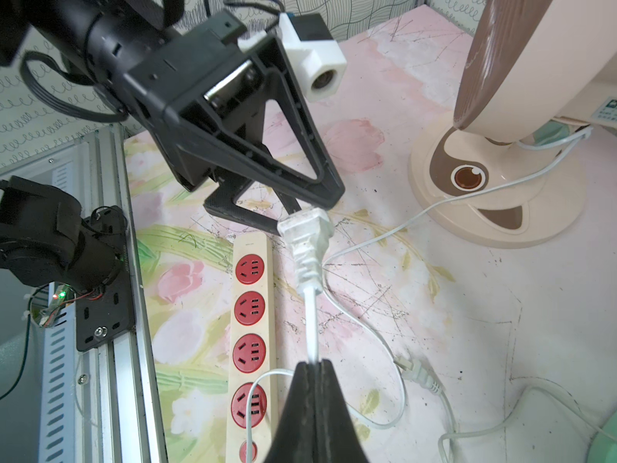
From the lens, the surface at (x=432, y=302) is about 31.3cm away.
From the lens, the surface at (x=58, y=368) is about 33.3cm away.
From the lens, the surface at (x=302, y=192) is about 13.1cm away.
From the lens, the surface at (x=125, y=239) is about 40.4cm away.
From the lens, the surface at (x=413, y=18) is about 55.1cm away.
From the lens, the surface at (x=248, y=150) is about 12.2cm away.
